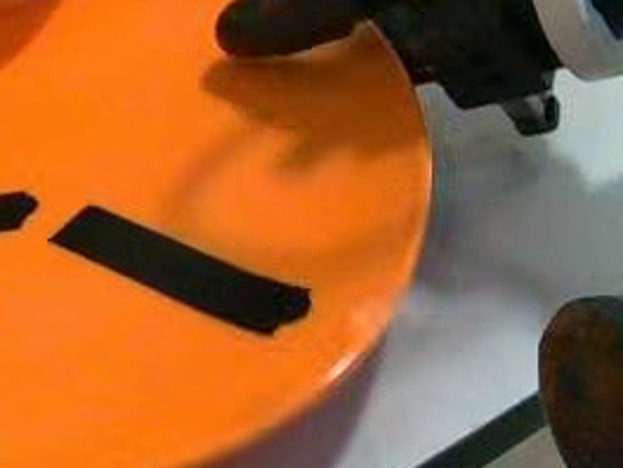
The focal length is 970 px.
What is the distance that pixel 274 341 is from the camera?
22.9cm

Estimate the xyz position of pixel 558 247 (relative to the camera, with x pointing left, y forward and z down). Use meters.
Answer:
(-0.064, 0.264, 0.003)

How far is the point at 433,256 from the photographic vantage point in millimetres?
262

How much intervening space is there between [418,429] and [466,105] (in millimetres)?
106

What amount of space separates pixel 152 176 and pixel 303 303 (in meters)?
0.076

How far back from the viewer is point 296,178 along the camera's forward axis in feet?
0.899

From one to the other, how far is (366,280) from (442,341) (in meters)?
0.023

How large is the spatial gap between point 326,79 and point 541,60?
2.53 inches

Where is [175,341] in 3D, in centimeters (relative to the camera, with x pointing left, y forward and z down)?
(3.3, 23.3, 2.6)

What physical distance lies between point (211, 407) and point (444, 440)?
0.169ft

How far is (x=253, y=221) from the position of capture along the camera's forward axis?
266 mm

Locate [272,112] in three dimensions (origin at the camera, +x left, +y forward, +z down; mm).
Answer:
(12, 297, -37)

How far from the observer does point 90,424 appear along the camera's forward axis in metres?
0.212

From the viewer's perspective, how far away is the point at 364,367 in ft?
0.764

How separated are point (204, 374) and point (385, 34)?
115 millimetres

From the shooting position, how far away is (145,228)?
0.883 feet

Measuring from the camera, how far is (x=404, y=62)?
28.1 cm

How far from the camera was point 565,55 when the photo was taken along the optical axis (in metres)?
0.253
